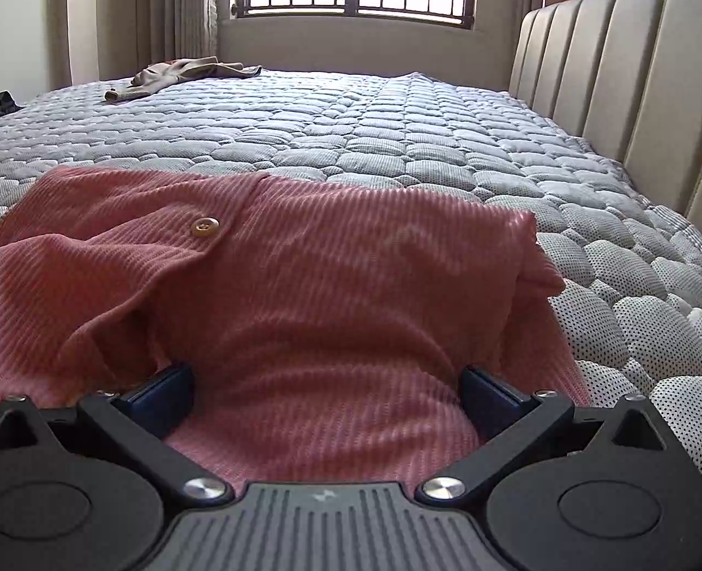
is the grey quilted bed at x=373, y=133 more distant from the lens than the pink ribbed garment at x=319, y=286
yep

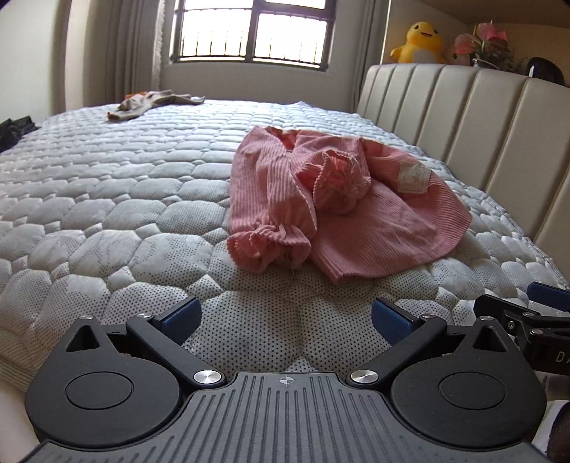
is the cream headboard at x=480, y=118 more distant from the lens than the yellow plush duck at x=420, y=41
nope

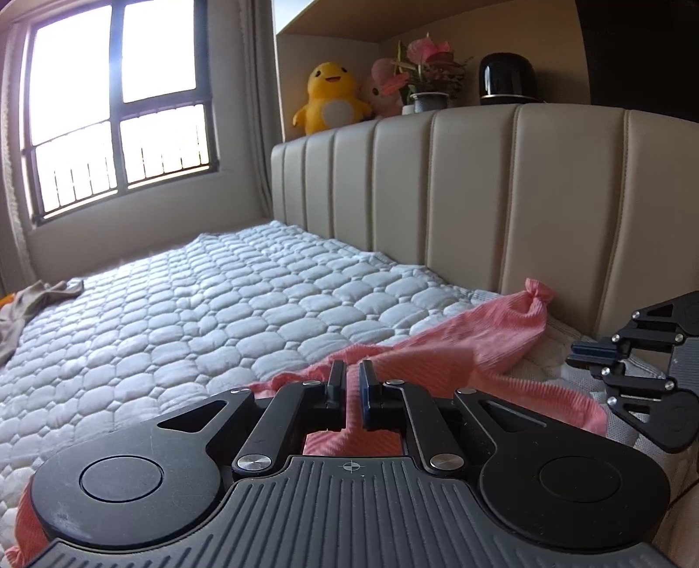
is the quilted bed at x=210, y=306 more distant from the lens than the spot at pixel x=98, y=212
nope

